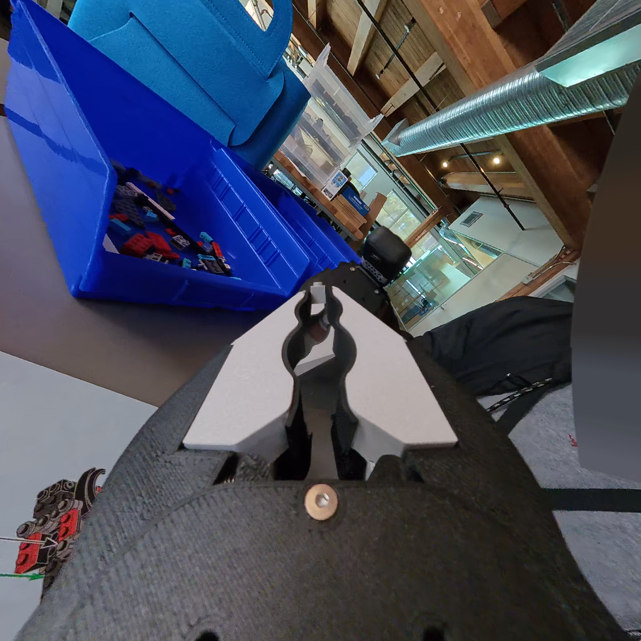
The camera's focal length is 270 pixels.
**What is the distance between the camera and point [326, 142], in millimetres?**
1515

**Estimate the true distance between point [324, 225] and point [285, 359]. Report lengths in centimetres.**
78

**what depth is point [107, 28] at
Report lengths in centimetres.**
40

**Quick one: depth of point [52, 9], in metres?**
2.72

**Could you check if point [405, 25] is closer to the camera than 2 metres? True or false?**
False.

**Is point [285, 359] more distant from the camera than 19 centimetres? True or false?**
False.

